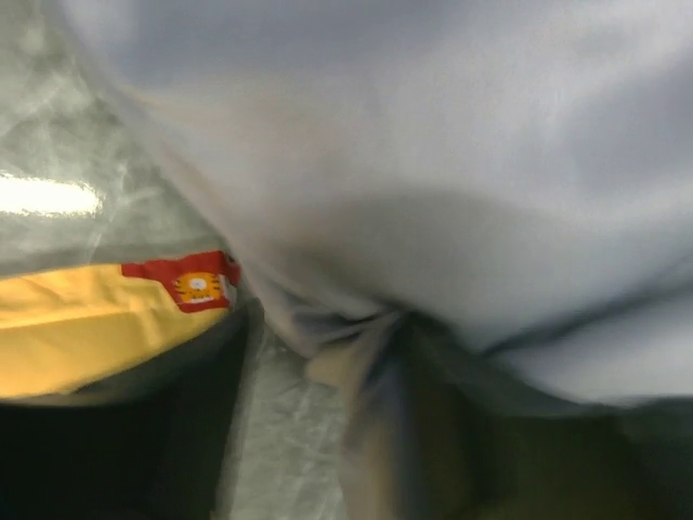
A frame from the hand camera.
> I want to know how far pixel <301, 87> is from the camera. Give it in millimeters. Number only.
131
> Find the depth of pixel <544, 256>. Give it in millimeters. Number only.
127
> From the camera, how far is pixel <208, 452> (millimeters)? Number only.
99
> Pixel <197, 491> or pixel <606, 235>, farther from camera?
pixel <606, 235>
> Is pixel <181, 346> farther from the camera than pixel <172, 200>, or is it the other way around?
pixel <172, 200>
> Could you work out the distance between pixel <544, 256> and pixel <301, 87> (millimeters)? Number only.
90
